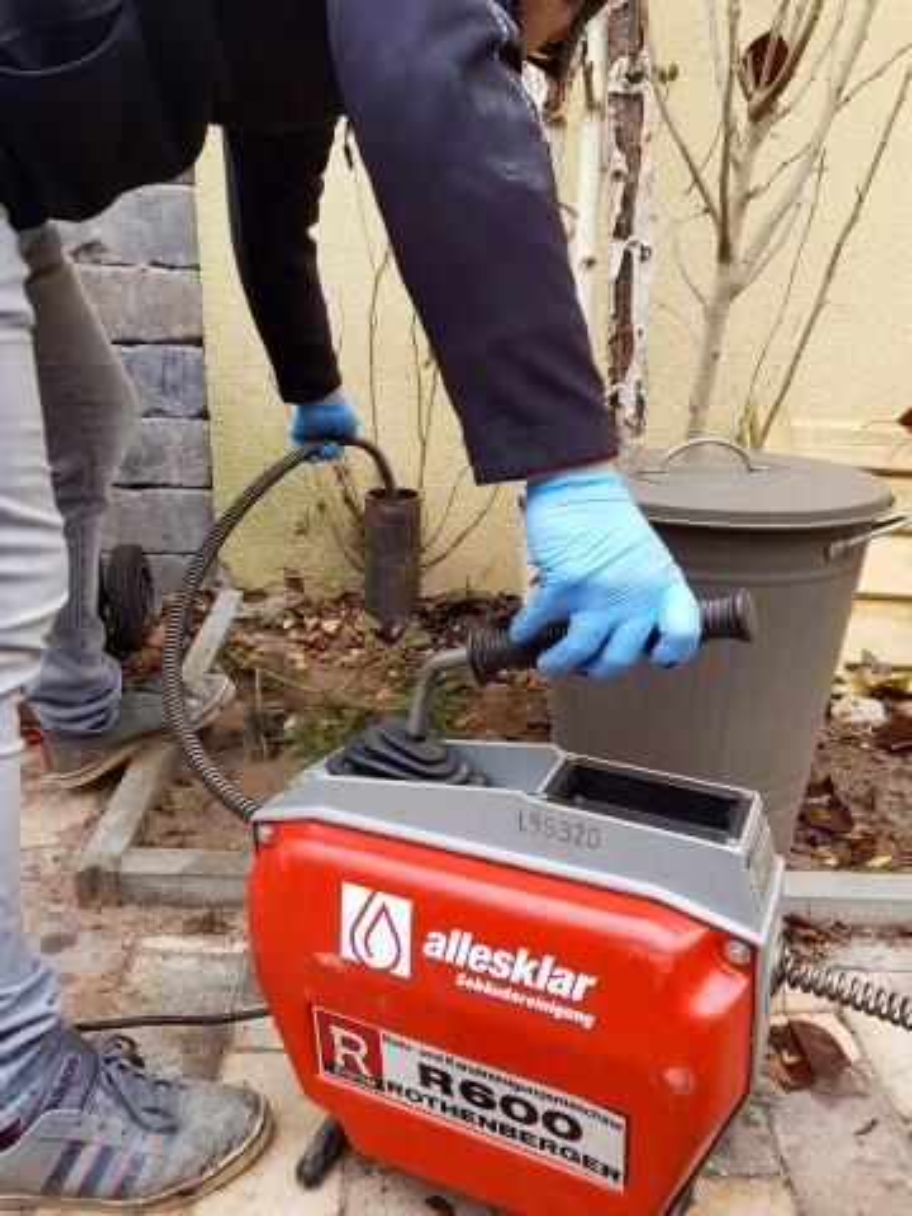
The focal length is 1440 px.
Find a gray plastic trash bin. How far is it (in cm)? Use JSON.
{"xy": [791, 604], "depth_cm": 188.0}
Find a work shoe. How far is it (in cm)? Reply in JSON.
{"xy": [127, 730], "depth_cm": 225.2}
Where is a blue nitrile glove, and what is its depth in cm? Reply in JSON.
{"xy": [601, 578], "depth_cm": 137.1}
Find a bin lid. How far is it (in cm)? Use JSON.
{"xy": [751, 487], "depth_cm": 188.7}
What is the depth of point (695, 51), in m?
2.769
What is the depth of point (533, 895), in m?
1.345
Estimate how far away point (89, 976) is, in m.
1.864
